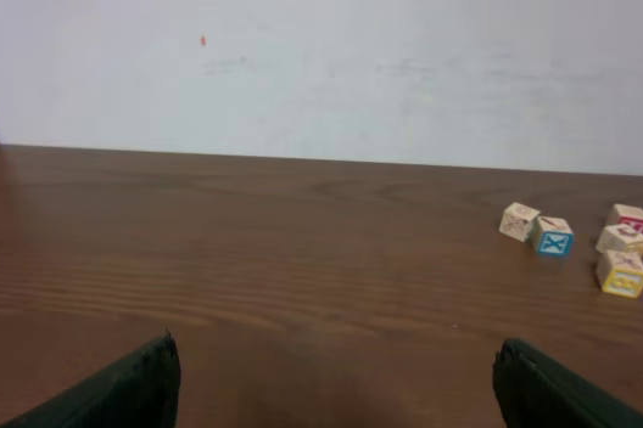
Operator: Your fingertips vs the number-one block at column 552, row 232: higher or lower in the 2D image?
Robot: Lower
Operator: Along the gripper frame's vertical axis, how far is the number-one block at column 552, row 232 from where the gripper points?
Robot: Down: 11.7 centimeters
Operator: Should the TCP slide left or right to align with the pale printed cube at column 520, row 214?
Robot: Right
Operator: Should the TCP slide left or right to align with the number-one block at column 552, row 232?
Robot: Right
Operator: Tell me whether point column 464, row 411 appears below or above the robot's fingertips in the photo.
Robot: Below
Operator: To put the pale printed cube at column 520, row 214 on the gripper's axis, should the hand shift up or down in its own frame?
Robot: Down
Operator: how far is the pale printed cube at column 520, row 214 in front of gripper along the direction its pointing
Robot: About 31.7 centimeters
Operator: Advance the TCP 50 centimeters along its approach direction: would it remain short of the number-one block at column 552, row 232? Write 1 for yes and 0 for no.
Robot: 0
